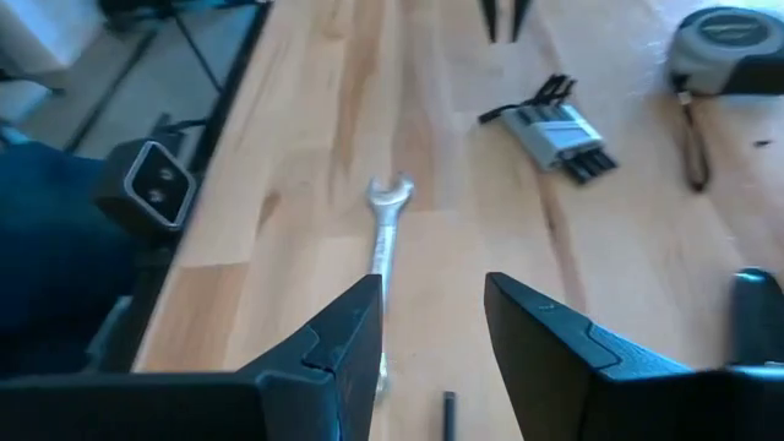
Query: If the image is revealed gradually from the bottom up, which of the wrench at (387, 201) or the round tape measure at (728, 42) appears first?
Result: the wrench
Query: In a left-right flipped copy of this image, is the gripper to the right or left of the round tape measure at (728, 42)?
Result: right
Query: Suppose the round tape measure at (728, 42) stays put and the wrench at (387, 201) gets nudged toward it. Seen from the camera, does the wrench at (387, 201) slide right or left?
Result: right
